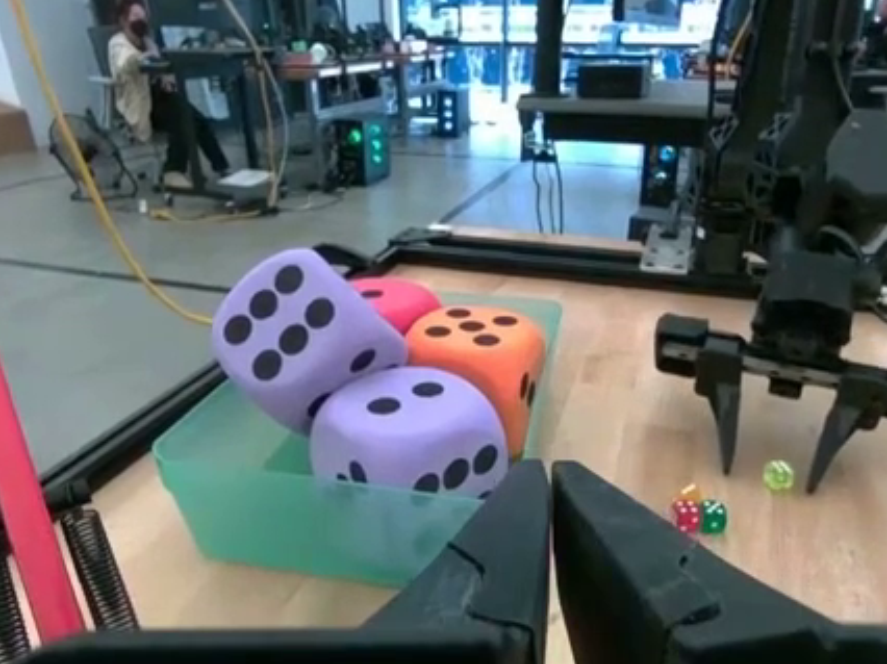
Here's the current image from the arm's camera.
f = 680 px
<question>If the small green die @ (713, 511) is dragged toward the big dice @ (475, 340), which side of the small green die @ (713, 511) leads, left or right? Format: JSON</question>
<answer>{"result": "left"}</answer>
<question>Copying the photo's arrangement of the small green die @ (713, 511) and the big dice @ (475, 340) onto a shelf, which side would the big dice @ (475, 340) occupy, left or right? Format: JSON</question>
<answer>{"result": "left"}</answer>
<question>In normalised coordinates running from -1 at the left edge to +1 at the right edge, is the purple die @ (300, 336)'s horizontal coordinate negative or positive? Format: JSON</question>
<answer>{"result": "negative"}</answer>
<question>In a Cartesian frame with y pointing up over the image, would subtracting the y of the small green die @ (713, 511) from the y of the big dice @ (475, 340) give a positive or negative number? Format: JSON</question>
<answer>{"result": "positive"}</answer>
